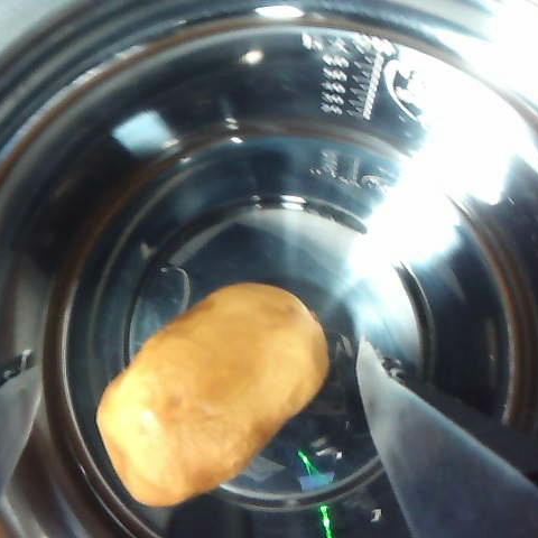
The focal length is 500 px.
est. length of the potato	8.8 centimeters
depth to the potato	16.1 centimeters
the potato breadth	5.2 centimeters
